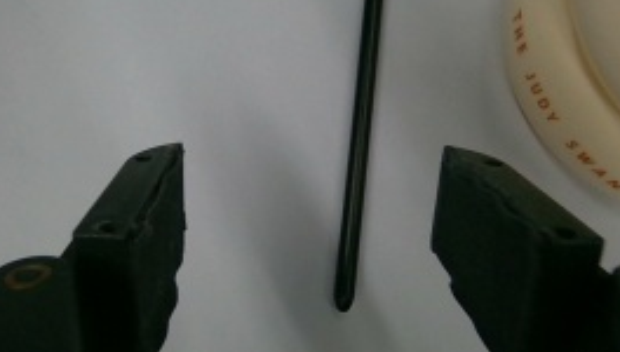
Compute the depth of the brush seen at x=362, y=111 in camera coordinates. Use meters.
0.150
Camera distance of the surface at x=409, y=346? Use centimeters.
14.6
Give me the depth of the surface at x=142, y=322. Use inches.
2.7
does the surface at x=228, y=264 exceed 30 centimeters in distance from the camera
no
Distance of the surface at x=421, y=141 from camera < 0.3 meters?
yes
